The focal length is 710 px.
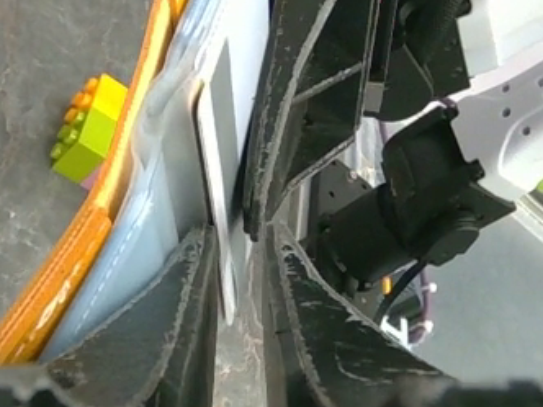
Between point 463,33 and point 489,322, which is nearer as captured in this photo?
point 463,33

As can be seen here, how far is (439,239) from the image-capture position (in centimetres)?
48.1

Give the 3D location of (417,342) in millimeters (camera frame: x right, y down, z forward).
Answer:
(119, 112, 591)

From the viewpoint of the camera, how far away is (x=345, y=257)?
0.54m

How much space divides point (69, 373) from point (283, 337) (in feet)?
0.09

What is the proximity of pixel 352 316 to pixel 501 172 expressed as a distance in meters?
0.39

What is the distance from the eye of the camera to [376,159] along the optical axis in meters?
0.71

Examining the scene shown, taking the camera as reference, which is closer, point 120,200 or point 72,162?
point 120,200

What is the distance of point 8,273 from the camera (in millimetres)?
359

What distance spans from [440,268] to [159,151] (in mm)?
596

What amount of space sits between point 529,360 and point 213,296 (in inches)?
26.18

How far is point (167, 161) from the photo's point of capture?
12.4 cm

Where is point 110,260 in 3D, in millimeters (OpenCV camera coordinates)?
(-25, 9, 109)

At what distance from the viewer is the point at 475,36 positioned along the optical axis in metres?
0.33

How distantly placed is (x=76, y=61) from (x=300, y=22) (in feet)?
1.09

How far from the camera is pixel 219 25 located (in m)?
0.14

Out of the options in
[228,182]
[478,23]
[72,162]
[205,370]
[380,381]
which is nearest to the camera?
[380,381]

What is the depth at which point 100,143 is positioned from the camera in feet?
1.33

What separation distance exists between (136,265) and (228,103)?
44mm

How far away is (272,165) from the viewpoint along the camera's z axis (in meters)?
0.16

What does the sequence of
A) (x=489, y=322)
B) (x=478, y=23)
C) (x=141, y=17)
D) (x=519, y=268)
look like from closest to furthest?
(x=478, y=23) < (x=141, y=17) < (x=489, y=322) < (x=519, y=268)

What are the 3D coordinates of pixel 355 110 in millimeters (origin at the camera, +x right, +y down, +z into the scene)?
(26, -29, 217)

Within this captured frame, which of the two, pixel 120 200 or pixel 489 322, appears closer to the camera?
pixel 120 200
